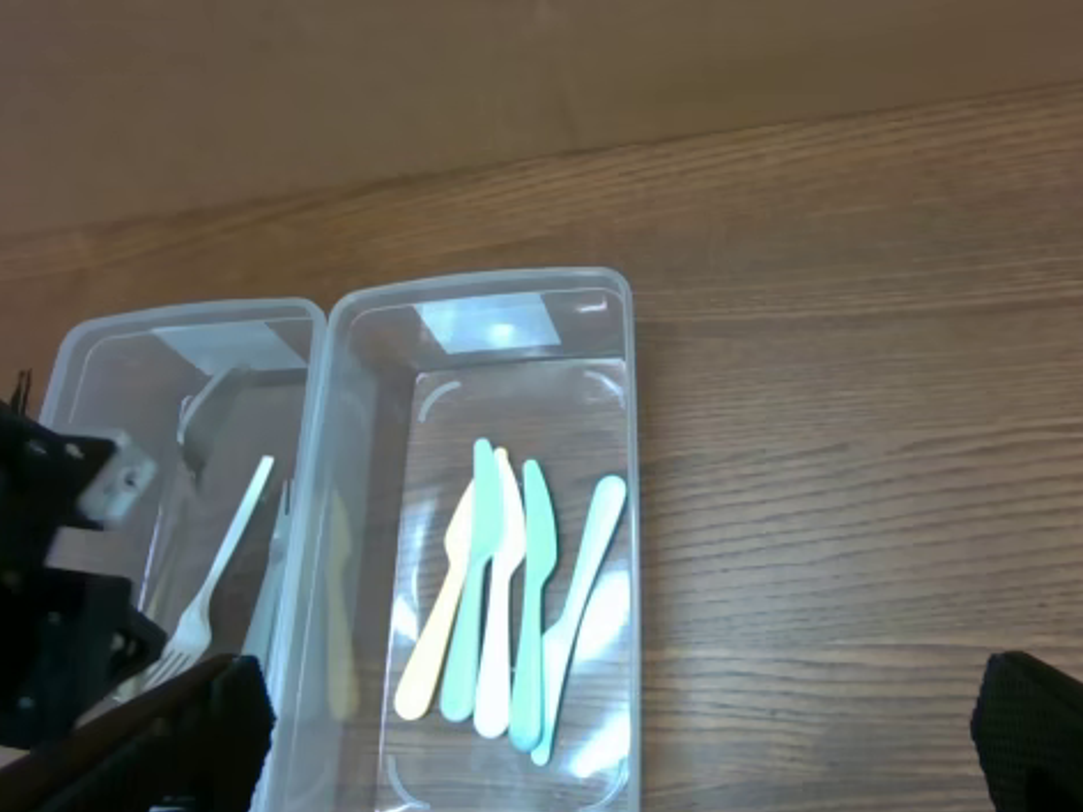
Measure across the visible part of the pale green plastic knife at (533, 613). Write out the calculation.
Real span ≈ 16.5 cm
Edge pixels: (527, 751), (541, 473)
Span in the image = √((541 - 527)² + (751 - 473)²) = 278 px
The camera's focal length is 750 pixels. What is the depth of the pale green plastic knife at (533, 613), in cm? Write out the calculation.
Distance = focal length × real span / span in the image = 750 × 16.5 / 278 = 44.5 cm
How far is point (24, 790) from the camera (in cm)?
6.0
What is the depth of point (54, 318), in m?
0.622
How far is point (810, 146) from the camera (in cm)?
55.9
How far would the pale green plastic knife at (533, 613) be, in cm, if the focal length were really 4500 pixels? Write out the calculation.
Distance = focal length × real span / span in the image = 4500 × 16.5 / 278 = 267.1 cm
